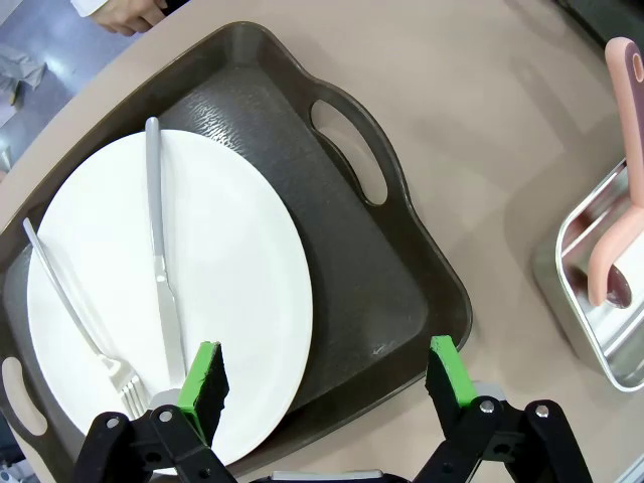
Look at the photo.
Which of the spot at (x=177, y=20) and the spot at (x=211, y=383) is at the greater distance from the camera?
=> the spot at (x=177, y=20)
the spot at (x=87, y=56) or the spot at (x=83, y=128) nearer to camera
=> the spot at (x=83, y=128)
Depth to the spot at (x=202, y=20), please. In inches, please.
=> 11.0 inches
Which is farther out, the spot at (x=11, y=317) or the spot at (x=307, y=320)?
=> the spot at (x=11, y=317)
